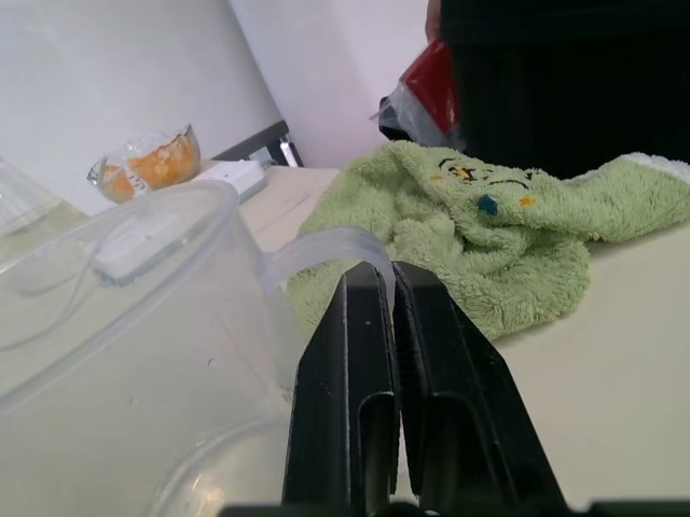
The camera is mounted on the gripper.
pixel column 618, row 493 camera range: 11 cm.
pixel column 392, row 278 z-depth: 8 cm.
camera-to-pixel column 546, row 262 distance: 18 cm.
pixel column 546, row 262 distance from pixel column 618, row 493: 9 cm.
range to pixel column 453, row 224: 19 cm.
pixel column 392, row 278 distance from pixel column 511, row 285: 10 cm.
depth reading for pixel column 511, row 285: 17 cm.
